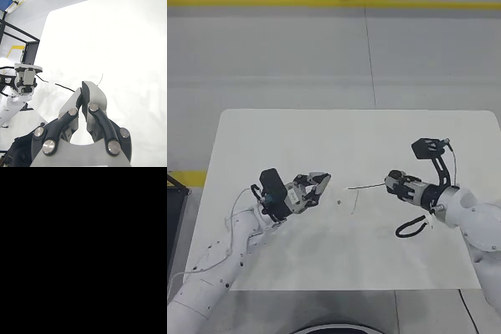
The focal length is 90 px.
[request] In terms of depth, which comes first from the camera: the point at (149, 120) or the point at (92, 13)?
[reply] point at (149, 120)
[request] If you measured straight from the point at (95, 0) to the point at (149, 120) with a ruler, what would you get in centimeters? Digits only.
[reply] 49.5
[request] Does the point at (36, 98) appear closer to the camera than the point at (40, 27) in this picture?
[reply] yep
